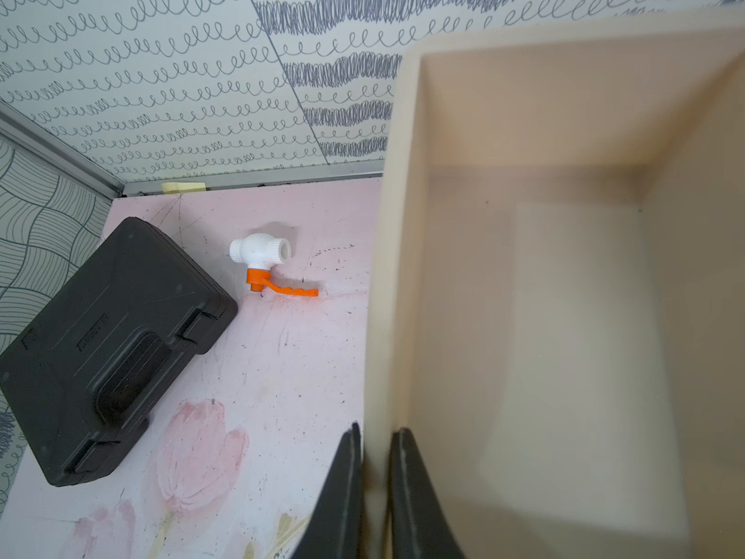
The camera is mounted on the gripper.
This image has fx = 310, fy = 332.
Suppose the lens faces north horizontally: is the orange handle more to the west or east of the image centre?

west

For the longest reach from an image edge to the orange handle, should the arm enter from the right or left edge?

right

